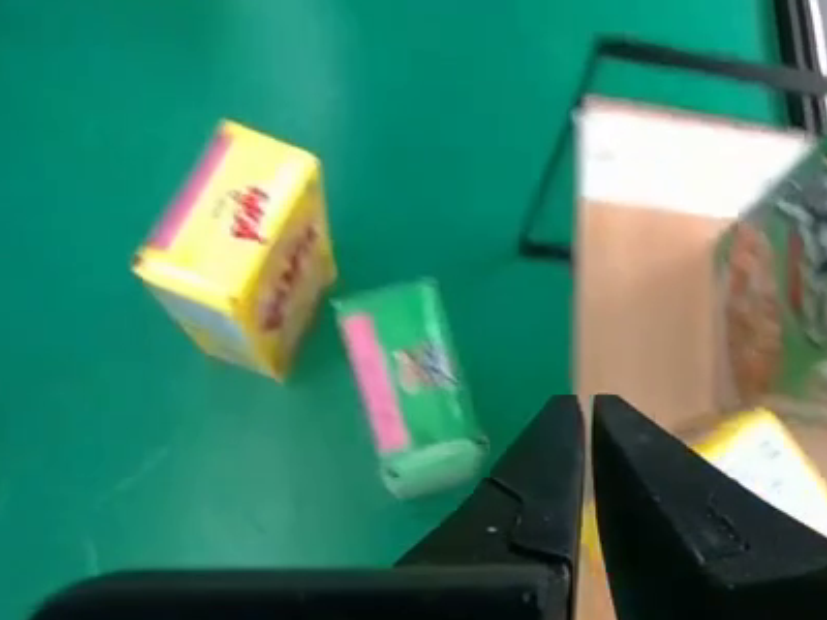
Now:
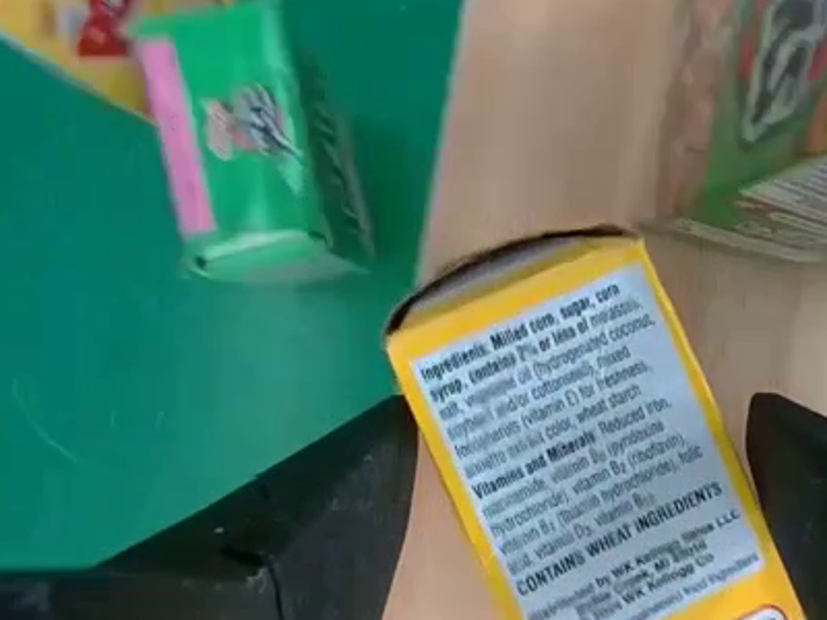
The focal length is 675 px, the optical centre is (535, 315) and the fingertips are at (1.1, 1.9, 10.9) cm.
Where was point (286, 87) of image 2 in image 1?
[445, 341]
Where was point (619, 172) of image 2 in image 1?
[699, 373]
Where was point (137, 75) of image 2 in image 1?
[284, 340]
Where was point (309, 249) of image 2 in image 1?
[474, 453]
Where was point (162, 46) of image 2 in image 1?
[360, 318]
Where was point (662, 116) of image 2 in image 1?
[724, 335]
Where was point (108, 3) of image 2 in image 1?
[283, 291]
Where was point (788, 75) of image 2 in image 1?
out of view
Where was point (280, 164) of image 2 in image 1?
[446, 395]
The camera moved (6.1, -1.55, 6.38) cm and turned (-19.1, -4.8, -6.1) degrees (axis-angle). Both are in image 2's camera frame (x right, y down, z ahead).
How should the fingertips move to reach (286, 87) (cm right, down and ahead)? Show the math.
Match in image 1: (445, 341)
Lens distortion: small
With the camera's turn undone = (445, 341) rotated by (19.1, 4.8, 6.1) degrees = (510, 104)
Parallax in x = 510 - 286 = 224 px
Pixels from centre = 510 - 535 = -25 px
Depth = (focal length * move right - pixels from centre * move ahead) / parallax = (675 * 6.1 - (-25) * 6.38) / 224 = (4117.5 - (-159.5)) / 224 = 4277 / 224 = 19.1 cm
Right of the camera = (x - centre x) * depth / focal length = (286 - 535) * 19.1 / 675 = -7.0 cm
Down from the camera = (y - centre y) * depth / focal length = (87 - 315) * 19.1 / 675 = -6.5 cm
From the fingertips = (right, down, depth) - fingertips = (-7.0, -6.5, 19.1) - (1.1, 1.9, 10.9) = (-8.1, -8.4, 8.2) cm
Between the fingers? no
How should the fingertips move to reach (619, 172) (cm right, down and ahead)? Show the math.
Match in image 1: (699, 373)
Lens distortion: small
With the camera's turn undone = (699, 373) rotated by (19.1, 4.8, 6.1) degrees = (770, 165)
Parallax in x = 770 - 619 = 151 px
Pixels from centre = 770 - 535 = 235 px
Depth = (focal length * move right - pixels from centre * move ahead) / parallax = (675 * 6.1 - 235 * 6.38) / 151 = (4117.5 - 1499.3) / 151 = 2618.2 / 151 = 17.3 cm
Right of the camera = (x - centre x) * depth / focal length = (619 - 535) * 17.3 / 675 = 2.2 cm
Down from the camera = (y - centre y) * depth / focal length = (172 - 315) * 17.3 / 675 = -3.7 cm
From the fingertips = (right, down, depth) - fingertips = (2.2, -3.7, 17.3) - (1.1, 1.9, 10.9) = (1.1, -5.6, 6.4) cm
Between the fingers? no
